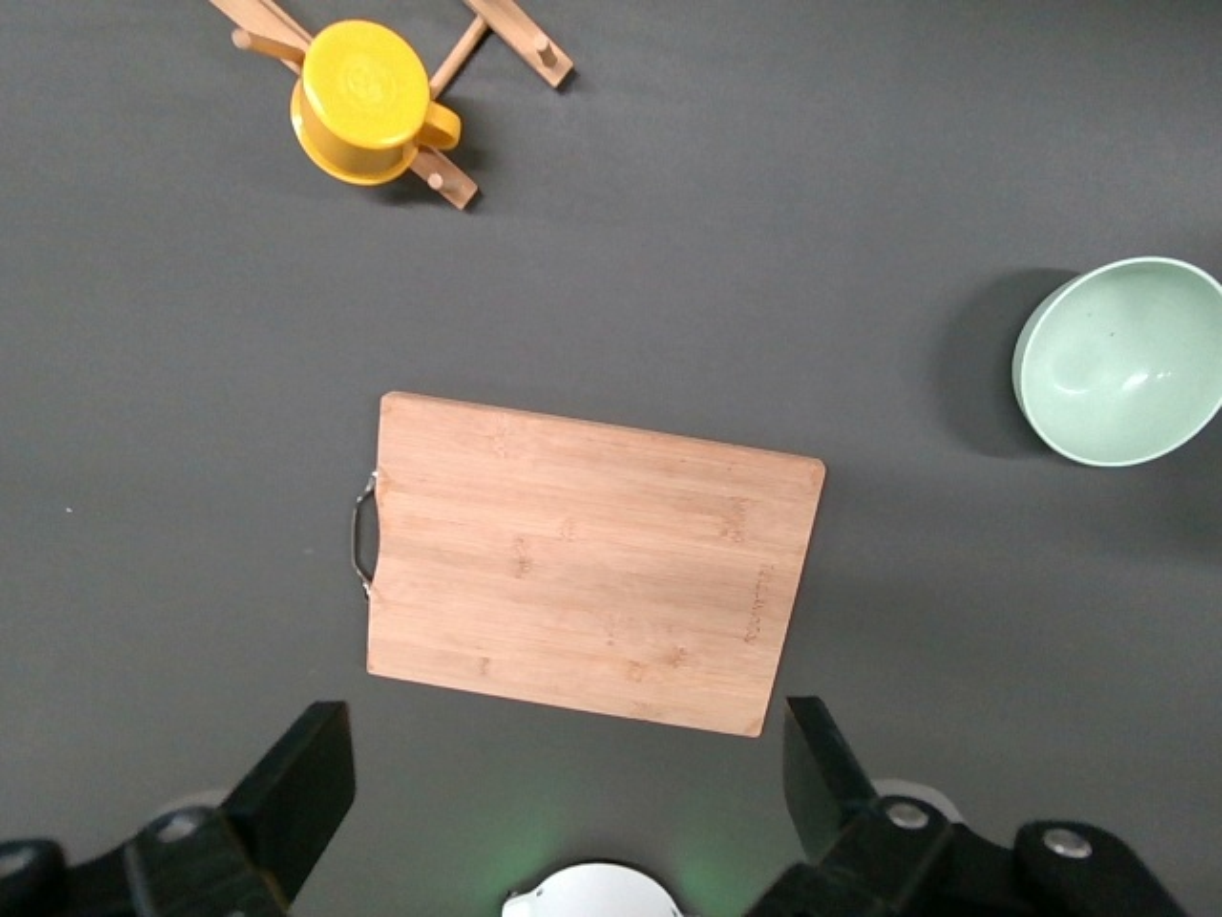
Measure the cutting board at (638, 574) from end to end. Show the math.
Real size ≈ 32.5 cm
Edge pixels: (378, 532), (793, 600)
Apparent size = √((793 - 378)² + (600 - 532)²) = 421 px
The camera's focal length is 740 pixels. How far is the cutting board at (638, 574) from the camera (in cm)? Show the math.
Depth = focal length × real size / apparent size = 740 × 32.5 / 421 = 57.1 cm
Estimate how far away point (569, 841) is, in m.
0.663
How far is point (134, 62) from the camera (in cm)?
49.8
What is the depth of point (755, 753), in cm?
62.6
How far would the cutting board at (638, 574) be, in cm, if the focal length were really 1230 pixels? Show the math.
Depth = focal length × real size / apparent size = 1230 × 32.5 / 421 = 95.0 cm
